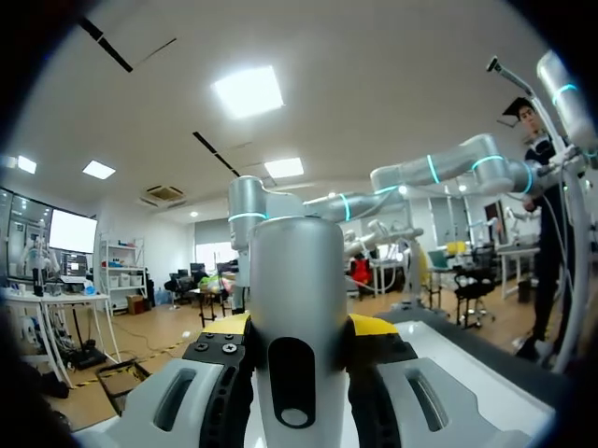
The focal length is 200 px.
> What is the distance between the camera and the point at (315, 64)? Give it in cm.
135 cm.
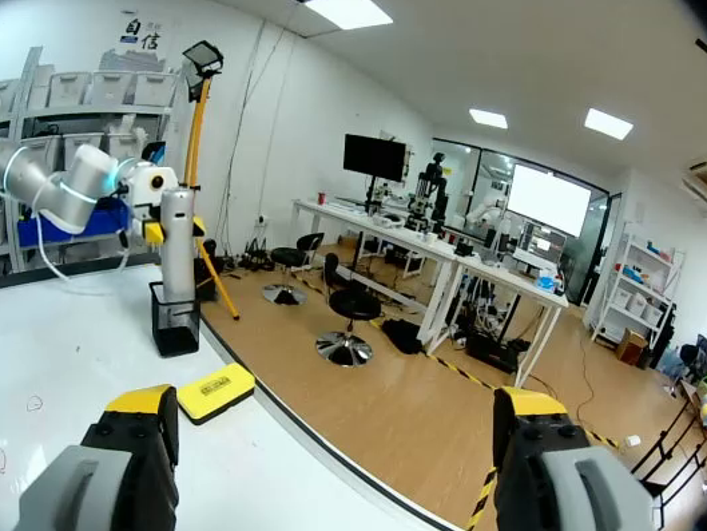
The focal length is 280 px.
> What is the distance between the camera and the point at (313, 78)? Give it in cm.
276 cm.
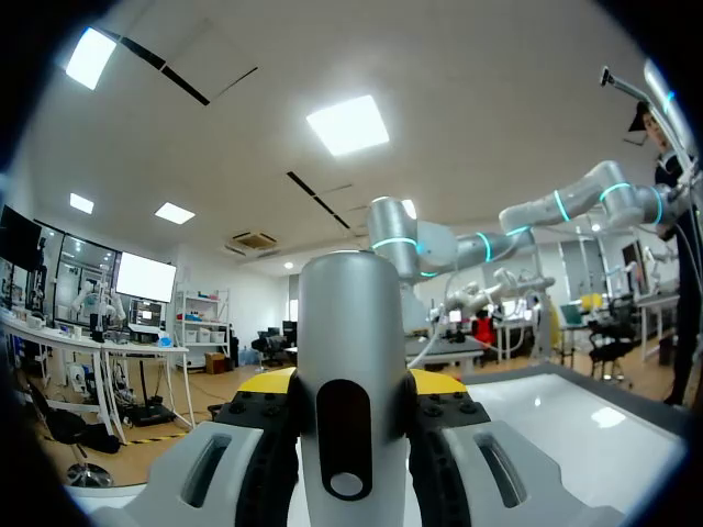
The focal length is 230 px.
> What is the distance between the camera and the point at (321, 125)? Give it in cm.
170 cm.
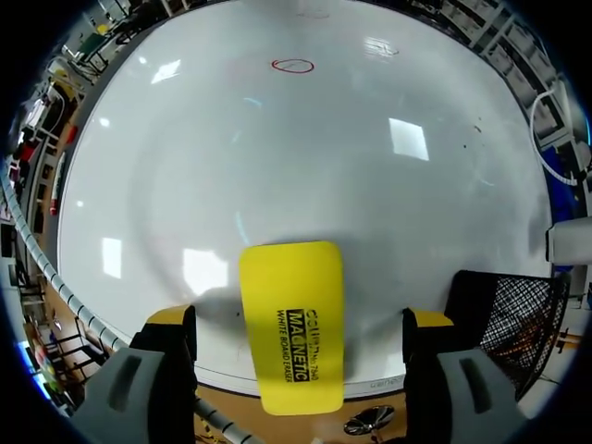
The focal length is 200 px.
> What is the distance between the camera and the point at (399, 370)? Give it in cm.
11 cm.
